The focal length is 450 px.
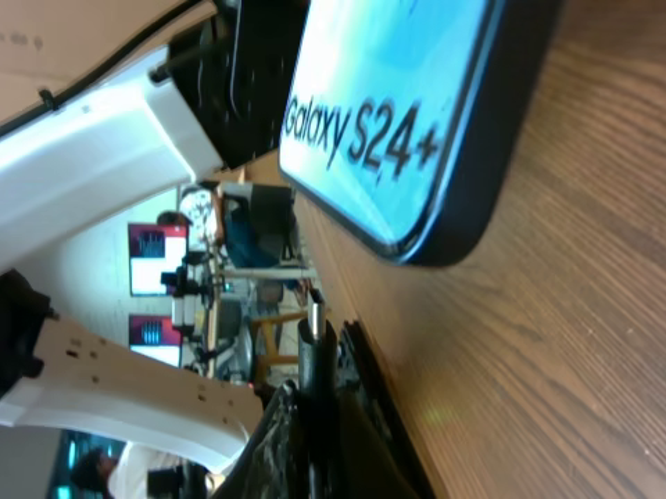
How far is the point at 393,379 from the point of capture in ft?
1.59

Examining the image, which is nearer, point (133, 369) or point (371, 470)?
point (371, 470)

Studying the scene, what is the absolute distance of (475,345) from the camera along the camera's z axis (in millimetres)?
355

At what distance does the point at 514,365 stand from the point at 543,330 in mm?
38

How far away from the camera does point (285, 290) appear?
359.7 cm

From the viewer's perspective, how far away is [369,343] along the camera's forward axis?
0.54 meters

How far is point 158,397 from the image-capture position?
34.4 centimetres

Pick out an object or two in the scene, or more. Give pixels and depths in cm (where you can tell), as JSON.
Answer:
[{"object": "brown wooden table", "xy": [611, 319], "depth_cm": 24.4}, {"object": "slim smartphone", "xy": [387, 96]}]

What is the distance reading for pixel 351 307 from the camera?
0.60 m

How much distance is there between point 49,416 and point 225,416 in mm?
131

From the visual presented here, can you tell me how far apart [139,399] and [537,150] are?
33.3cm

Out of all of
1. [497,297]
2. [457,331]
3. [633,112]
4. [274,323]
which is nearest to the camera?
[633,112]

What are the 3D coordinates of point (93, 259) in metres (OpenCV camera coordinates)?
(-1.941, 0.084, 3.625)

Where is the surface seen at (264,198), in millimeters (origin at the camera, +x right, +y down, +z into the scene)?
(-543, -403, 3575)

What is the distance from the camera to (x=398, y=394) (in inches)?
18.46

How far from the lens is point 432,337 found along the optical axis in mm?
415

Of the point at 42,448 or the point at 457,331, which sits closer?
the point at 457,331

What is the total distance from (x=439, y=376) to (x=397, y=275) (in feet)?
0.40
